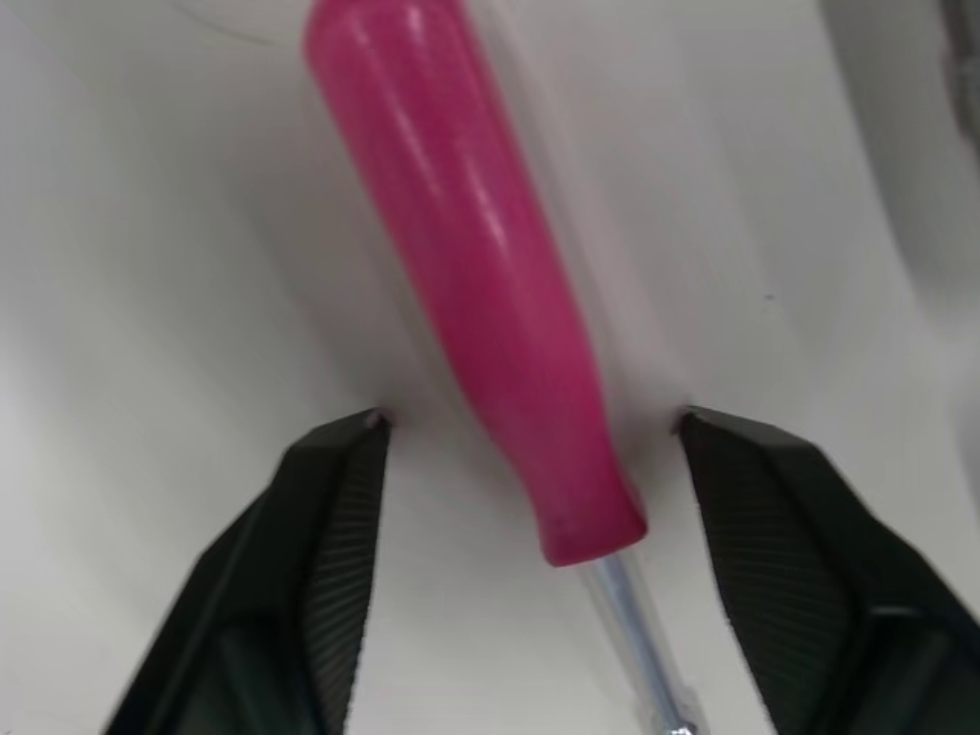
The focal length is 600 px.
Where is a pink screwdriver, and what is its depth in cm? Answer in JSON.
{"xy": [403, 75], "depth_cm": 6.7}
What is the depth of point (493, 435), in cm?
8.9
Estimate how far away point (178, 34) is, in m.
0.07
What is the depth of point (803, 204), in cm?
8.8
